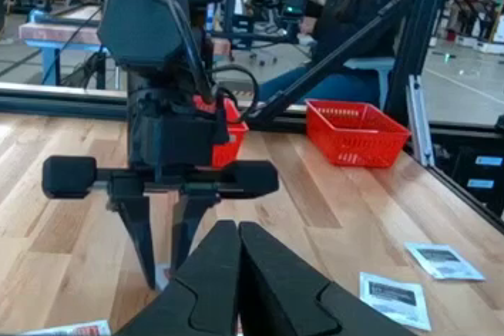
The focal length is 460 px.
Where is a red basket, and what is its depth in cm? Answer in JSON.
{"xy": [358, 135], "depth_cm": 62.8}
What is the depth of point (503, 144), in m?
0.77
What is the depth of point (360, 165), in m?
0.65
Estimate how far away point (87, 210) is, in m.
0.49
